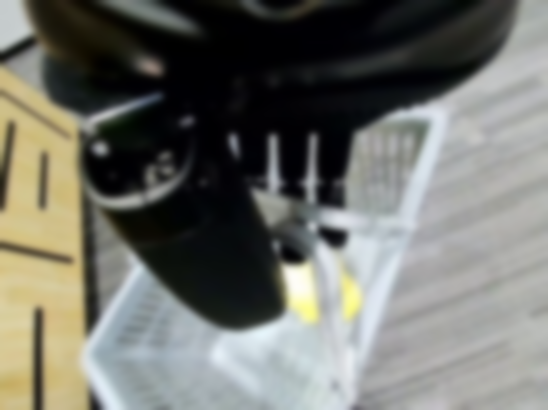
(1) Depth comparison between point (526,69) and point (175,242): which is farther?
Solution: point (526,69)
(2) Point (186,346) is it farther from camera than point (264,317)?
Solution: yes
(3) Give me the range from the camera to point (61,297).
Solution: around 60.8 cm
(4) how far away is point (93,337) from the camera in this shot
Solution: around 30.1 cm
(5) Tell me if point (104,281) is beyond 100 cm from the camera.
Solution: no
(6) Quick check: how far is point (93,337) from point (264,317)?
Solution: around 31.5 cm
